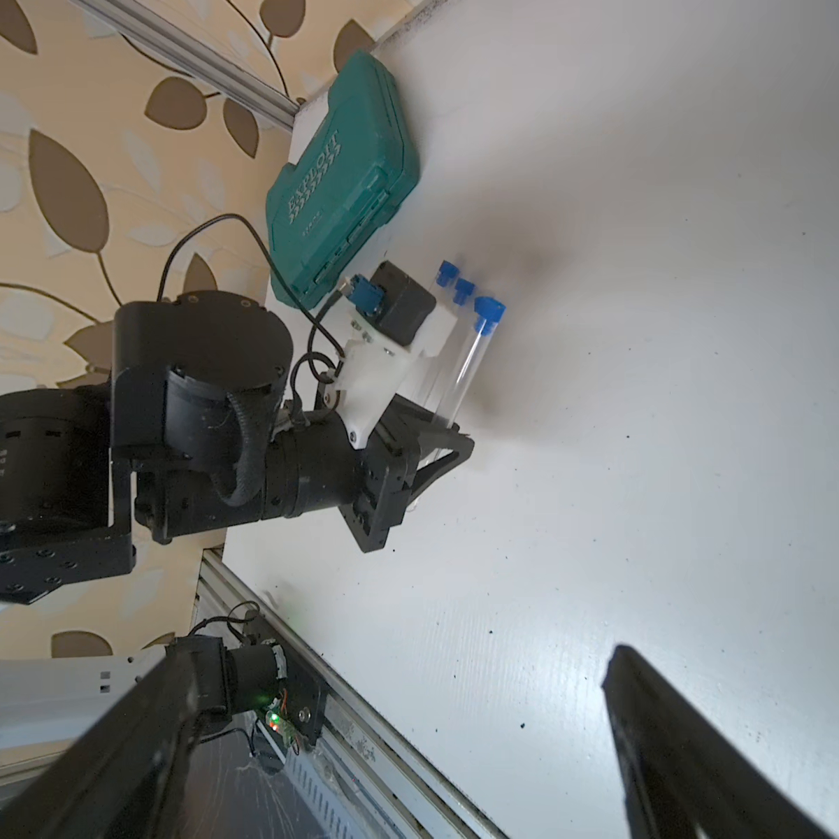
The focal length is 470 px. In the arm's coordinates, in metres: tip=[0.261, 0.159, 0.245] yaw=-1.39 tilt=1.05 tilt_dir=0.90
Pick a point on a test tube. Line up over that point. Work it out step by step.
Test tube: pixel (487, 307)
Spot straight below the gripper: (733, 596)
Error right in the picture ≈ -0.138 m
Error up in the picture ≈ 0.200 m
Picture right, in the arm's axes = (cos(yaw), sin(yaw)) = (cos(-1.39), sin(-1.39)) = (0.180, -0.984)
Picture up, in the arm's axes = (-sin(yaw), cos(yaw)) = (0.984, 0.180)
Move = error right × picture right + error up × picture up = -0.138 × (0.180, -0.984) + 0.200 × (0.984, 0.180) = (0.172, 0.172) m
Target = tip + move = (0.261, 0.159) + (0.172, 0.172) = (0.433, 0.331) m
Length of the move = √(0.172² + 0.172²) = 0.243 m
Lined up already (within 0.02 m)? 0.243 ≥ 0.02, so no
